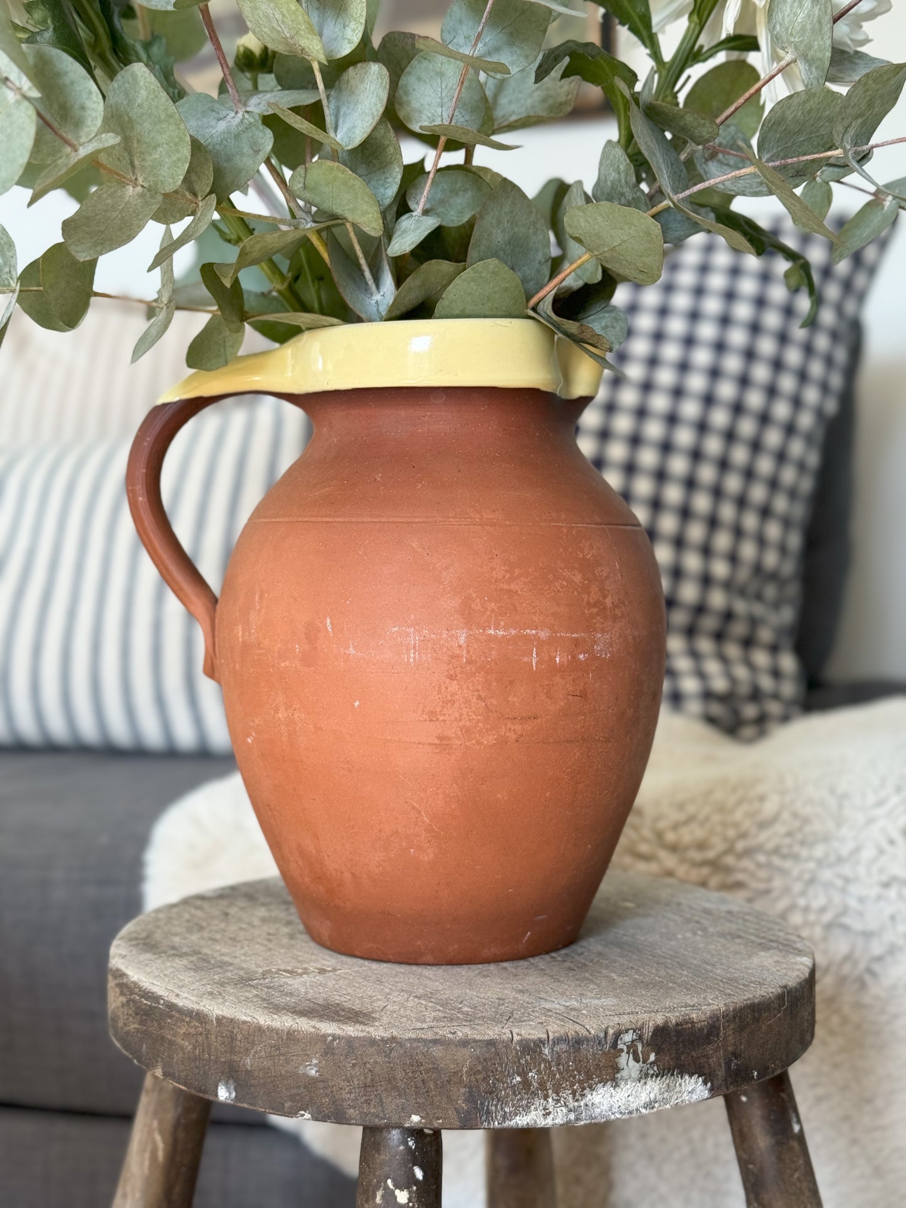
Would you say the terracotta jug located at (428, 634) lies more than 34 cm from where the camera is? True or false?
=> True
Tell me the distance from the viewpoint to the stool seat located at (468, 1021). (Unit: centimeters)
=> 68.9
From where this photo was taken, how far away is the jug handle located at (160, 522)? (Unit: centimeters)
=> 83.4
